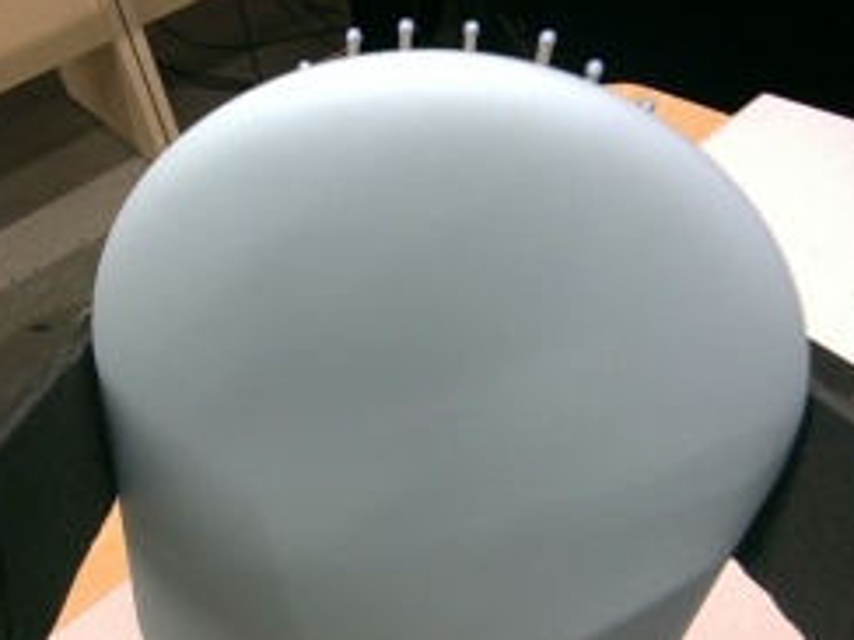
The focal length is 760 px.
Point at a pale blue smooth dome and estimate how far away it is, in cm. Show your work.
Location: (449, 382)
Endpoints: (99, 379), (806, 379)
Size in the image = 806 - 99 = 707 px
True size ≈ 7.4 cm
Distance from the camera = focal length · true size / size in the image = 760 · 7.4 / 707 = 8.0 cm
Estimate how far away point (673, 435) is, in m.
0.075
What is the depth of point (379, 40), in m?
1.526
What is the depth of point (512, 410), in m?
0.074
